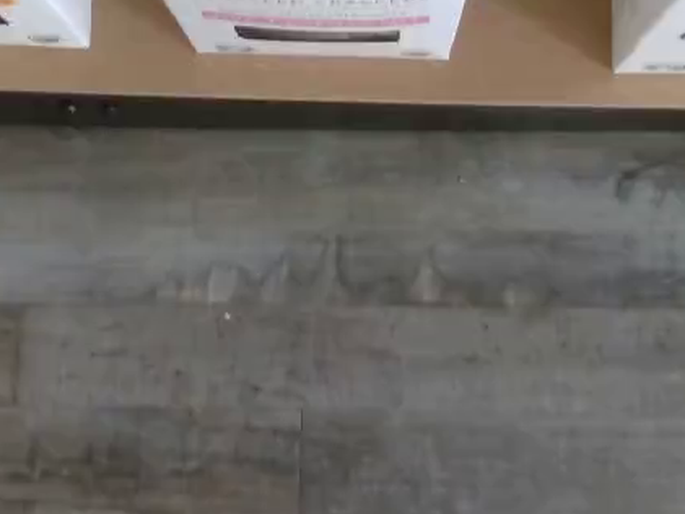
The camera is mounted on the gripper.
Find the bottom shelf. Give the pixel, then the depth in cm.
(x=542, y=7), 46.1 centimeters

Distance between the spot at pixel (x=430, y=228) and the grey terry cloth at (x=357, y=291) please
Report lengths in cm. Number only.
Grey terry cloth not visible.

